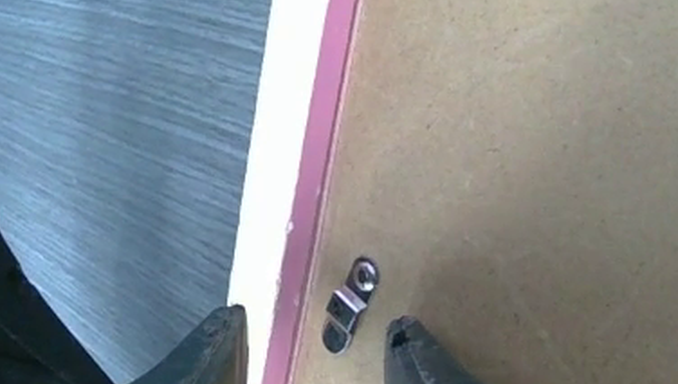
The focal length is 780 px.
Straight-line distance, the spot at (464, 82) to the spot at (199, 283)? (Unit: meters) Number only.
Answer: 0.102
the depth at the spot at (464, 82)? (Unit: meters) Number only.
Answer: 0.143
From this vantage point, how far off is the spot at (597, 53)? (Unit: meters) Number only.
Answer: 0.125
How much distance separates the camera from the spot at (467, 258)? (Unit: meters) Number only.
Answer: 0.145
